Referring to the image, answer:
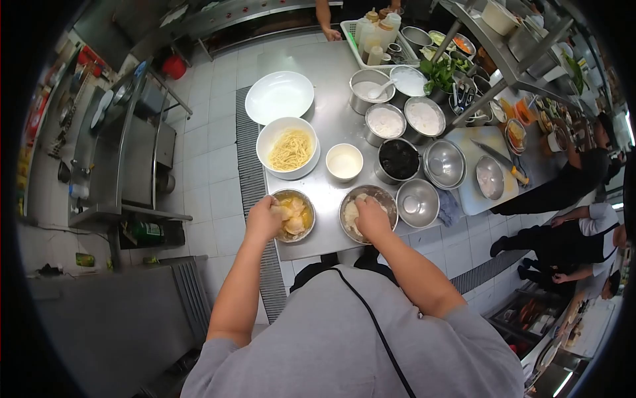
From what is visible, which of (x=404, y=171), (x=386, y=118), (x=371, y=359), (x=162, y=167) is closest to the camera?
(x=371, y=359)

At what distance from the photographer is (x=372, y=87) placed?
0.669 metres

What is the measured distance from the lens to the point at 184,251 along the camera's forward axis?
53.83 inches

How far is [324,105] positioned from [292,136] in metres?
0.205

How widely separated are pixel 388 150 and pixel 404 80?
1.091 feet

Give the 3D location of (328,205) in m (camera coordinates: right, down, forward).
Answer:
(0.001, 0.030, 0.662)

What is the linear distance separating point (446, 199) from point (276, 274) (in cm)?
125.4

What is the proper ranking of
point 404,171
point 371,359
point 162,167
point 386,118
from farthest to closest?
point 162,167 → point 386,118 → point 404,171 → point 371,359

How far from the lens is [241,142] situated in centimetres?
156.5

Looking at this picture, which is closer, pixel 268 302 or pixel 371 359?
pixel 371 359

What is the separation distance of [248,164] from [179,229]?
2.739 ft

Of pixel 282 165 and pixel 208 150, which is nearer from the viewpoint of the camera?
pixel 282 165

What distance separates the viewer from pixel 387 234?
1.680ft

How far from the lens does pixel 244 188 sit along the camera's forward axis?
4.957 ft

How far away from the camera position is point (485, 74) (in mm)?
702

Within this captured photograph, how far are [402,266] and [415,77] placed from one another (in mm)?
673

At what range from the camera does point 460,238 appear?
1.467 metres

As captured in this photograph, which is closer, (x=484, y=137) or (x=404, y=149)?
(x=404, y=149)

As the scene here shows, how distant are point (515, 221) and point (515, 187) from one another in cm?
152.7

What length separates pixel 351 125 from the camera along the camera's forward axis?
71.1 cm

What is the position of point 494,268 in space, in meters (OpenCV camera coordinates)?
(1.706, 0.735, 1.468)

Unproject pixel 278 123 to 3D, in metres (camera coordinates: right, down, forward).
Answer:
(-0.166, -0.243, 0.636)

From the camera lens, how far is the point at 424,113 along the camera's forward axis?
65.4 cm
